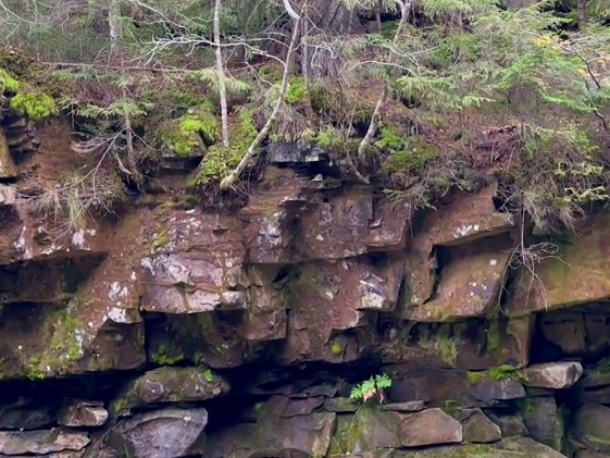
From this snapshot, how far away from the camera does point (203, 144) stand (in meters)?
11.6

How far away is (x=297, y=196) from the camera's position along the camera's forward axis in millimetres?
11321

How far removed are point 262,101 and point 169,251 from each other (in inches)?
98.5

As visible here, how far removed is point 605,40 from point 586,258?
3.01m

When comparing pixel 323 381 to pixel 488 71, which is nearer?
pixel 488 71

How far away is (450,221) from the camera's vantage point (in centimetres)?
1154

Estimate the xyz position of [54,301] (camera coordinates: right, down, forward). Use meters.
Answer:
(-3.51, 1.01, 11.45)

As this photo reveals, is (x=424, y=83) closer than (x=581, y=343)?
Yes

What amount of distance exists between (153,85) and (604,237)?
681 cm

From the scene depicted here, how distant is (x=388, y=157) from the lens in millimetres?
11372

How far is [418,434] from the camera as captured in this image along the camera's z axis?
1182cm

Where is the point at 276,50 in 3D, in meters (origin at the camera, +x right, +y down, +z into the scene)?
(-0.46, -2.91, 13.12)

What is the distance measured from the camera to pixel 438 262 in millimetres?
11881

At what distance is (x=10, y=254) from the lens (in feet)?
35.2

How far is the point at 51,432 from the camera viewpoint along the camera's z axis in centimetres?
1172

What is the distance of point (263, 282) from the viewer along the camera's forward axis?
37.9 ft

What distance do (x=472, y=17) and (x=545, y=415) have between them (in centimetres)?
579

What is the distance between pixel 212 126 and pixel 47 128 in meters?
2.33

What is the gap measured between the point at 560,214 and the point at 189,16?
6381mm

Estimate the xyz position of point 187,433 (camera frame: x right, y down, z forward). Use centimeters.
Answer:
(-165, 285, 1159)
